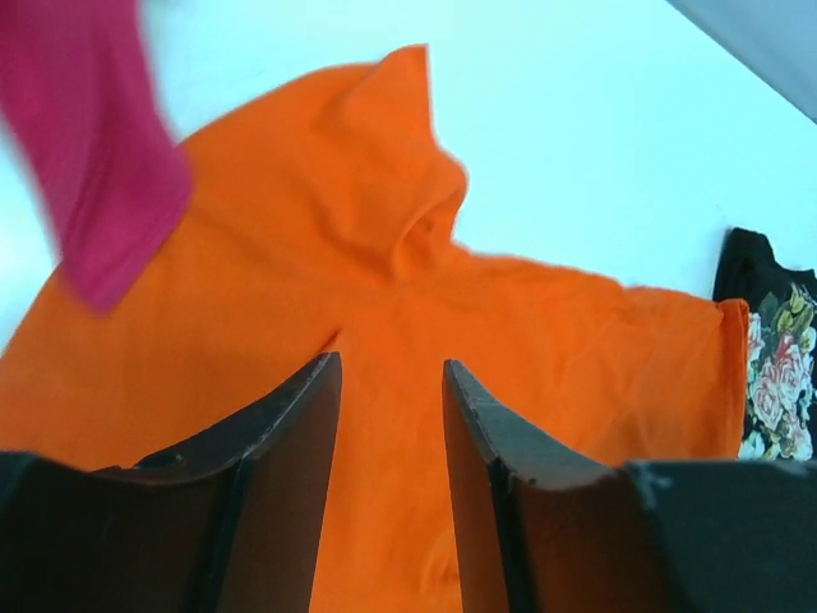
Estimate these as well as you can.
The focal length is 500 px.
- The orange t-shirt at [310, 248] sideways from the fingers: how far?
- 2.0 inches left.
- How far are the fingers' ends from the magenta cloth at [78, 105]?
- 6.6 inches.
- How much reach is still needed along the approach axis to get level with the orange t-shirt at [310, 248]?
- 4.8 inches.
